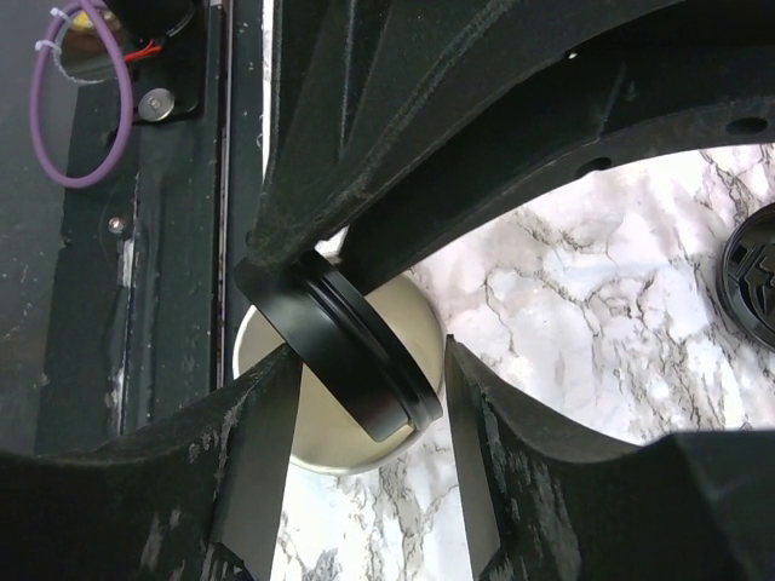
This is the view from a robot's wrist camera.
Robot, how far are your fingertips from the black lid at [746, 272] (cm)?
23.8cm
